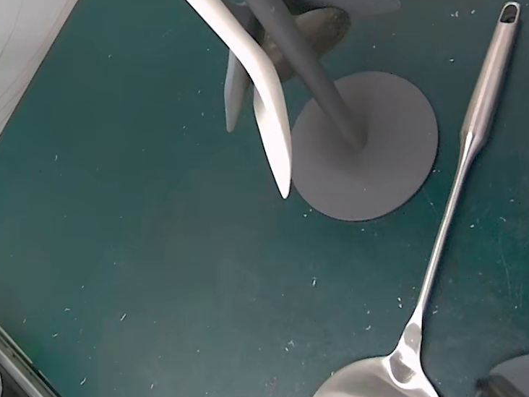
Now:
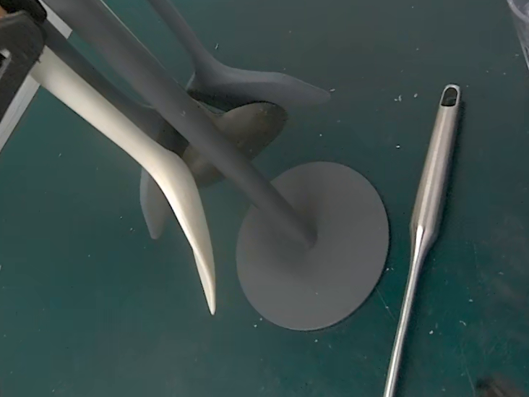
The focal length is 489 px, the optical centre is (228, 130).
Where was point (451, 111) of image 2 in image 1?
[509, 27]
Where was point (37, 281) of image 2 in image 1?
[93, 171]
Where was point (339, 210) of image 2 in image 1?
[390, 116]
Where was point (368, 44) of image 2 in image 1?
out of view
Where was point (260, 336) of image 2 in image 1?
[310, 225]
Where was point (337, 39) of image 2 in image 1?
out of view
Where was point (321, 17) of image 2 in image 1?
out of view
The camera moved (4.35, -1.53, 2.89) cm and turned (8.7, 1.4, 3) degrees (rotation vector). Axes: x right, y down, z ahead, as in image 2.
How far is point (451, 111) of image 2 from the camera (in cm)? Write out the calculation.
Match in image 1: (509, 27)
Lens distortion: small, but non-square pixels can throw off triangulation
Estimated depth ≈ 40.4 cm
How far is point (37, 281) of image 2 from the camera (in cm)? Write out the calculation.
Match in image 1: (93, 171)
Lens distortion: small, but non-square pixels can throw off triangulation
Estimated depth ≈ 57.6 cm
